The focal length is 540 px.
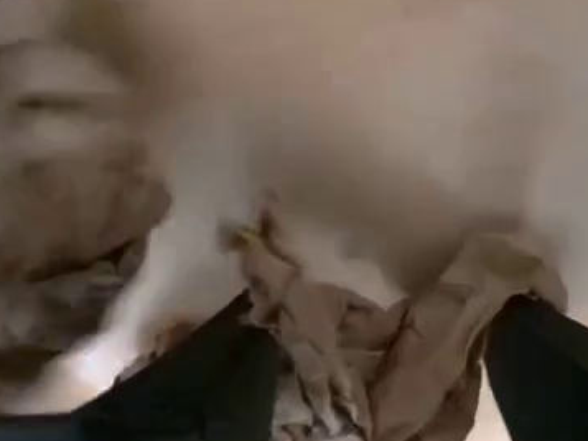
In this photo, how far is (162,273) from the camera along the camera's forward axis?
0.10 m

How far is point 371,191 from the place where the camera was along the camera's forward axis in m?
0.09

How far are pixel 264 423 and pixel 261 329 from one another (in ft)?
0.05

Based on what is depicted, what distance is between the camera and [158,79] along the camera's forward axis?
0.08 m

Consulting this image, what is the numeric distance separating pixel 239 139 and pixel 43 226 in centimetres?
3.5

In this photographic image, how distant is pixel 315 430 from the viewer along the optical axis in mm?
97

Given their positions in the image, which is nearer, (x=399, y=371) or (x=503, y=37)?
(x=503, y=37)

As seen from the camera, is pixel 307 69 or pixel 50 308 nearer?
pixel 307 69

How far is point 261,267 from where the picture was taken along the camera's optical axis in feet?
0.31

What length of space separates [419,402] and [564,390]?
0.094ft

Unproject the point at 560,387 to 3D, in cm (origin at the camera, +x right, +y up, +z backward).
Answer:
(3.7, -2.3, -7.0)

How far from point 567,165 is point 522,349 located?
0.098 ft

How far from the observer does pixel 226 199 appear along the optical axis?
0.09m

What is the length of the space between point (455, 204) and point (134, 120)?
5.3cm

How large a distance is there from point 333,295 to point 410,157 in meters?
0.03

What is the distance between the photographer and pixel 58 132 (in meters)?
0.08

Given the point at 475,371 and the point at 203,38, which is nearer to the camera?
the point at 203,38

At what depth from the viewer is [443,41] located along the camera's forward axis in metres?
0.07

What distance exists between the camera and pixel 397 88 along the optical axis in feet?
0.25

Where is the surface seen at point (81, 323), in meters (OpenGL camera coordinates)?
(-0.038, -0.019, -0.101)

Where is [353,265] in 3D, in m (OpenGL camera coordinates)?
(0.011, -0.008, -0.099)
